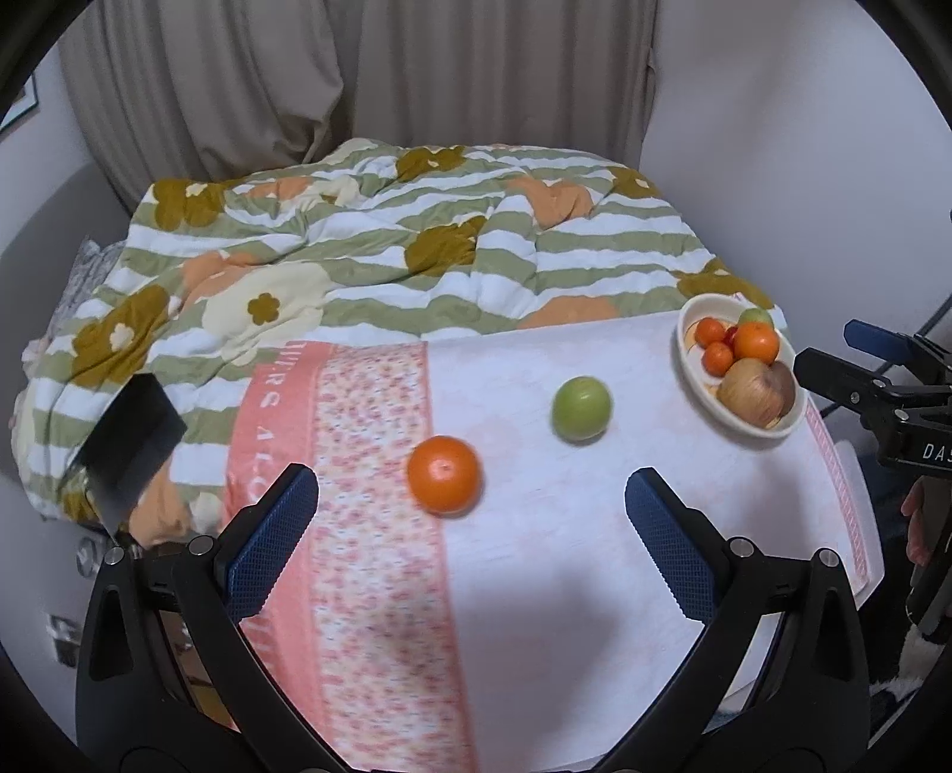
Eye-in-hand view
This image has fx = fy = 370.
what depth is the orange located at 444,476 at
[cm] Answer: Estimated at 24.8 cm.
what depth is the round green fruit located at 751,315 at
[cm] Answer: Estimated at 34.9 cm.
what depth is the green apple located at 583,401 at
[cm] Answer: Estimated at 28.4 cm.
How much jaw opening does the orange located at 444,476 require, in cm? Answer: I'd put it at 5.4 cm.
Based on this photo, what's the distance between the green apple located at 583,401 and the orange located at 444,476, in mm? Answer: Roughly 124 mm in a straight line.
